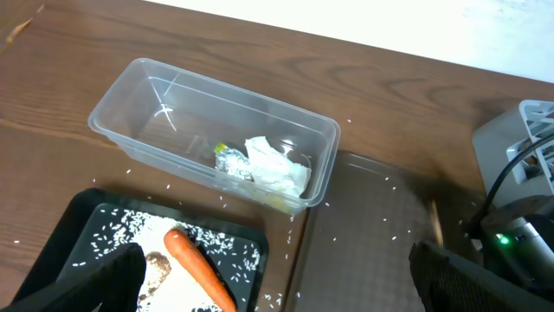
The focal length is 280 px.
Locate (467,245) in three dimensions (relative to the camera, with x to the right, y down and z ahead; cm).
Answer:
(29.1, 13.8, 43.1)

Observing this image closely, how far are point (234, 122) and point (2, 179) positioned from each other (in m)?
0.353

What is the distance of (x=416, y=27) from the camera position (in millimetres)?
555

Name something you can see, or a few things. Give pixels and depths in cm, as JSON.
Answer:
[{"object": "small wrapper", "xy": [227, 158], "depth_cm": 43.0}, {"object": "black tray", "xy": [74, 220], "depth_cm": 37.3}]

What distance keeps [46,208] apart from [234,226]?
273 millimetres

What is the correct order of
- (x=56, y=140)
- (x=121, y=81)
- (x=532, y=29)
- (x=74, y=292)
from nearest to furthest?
(x=74, y=292), (x=121, y=81), (x=56, y=140), (x=532, y=29)

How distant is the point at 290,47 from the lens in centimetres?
58.6

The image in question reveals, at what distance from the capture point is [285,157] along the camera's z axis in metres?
0.452

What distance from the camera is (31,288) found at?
33.2cm

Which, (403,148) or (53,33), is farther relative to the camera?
(53,33)

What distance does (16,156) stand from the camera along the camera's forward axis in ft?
1.413

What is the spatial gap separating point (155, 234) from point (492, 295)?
408 millimetres

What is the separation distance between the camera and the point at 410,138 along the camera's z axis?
0.514 metres

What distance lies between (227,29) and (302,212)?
41.7 cm

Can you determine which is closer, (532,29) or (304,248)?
(304,248)

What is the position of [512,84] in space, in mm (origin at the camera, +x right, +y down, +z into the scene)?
(501, -154, 598)

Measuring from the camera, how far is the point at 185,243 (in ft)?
1.218

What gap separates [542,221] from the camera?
0.739 ft
